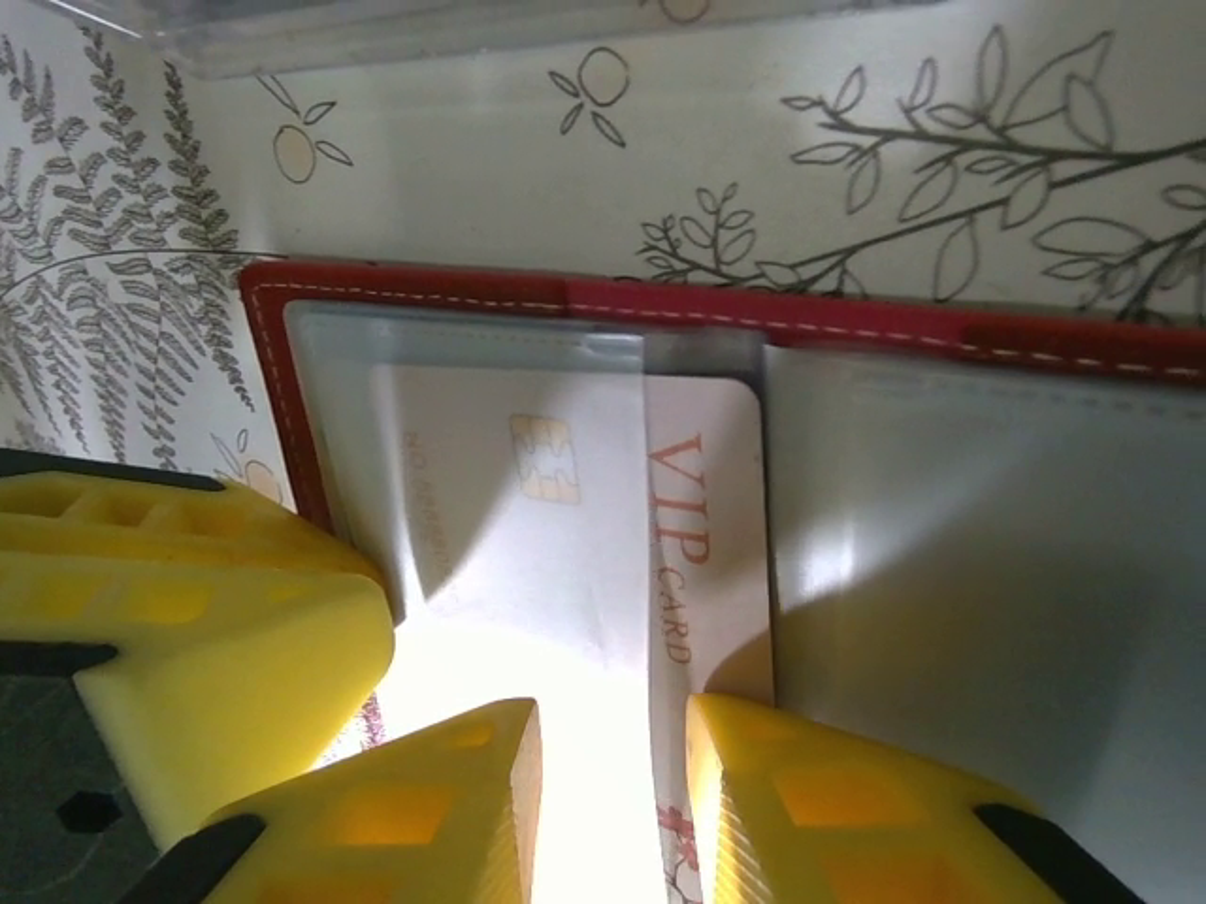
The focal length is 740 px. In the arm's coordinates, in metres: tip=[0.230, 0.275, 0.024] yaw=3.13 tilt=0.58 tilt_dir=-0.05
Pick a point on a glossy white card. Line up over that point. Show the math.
Glossy white card: pixel (566, 509)
Where the gripper would land: (651, 691)
Gap right in the image ≈ -0.012 m
Gap up in the image ≈ 0.025 m
Image right, in the arm's axes = (cos(yaw), sin(yaw)) = (cos(3.13), sin(3.13)) = (-1.000, 0.012)
Image up, in the arm's axes = (-sin(yaw), cos(yaw)) = (-0.012, -1.000)
Move = gap right × image right + gap up × image up = -0.012 × (-1.000, 0.012) + 0.025 × (-0.012, -1.000) = (0.012, -0.025) m
New position = tip + move = (0.230, 0.275) + (0.012, -0.025) = (0.242, 0.250) m
Length of the move = √(0.012² + (-0.025)²) = 0.028 m
Lined up already (within 0.02 m)? 0.028 ≥ 0.02, so no
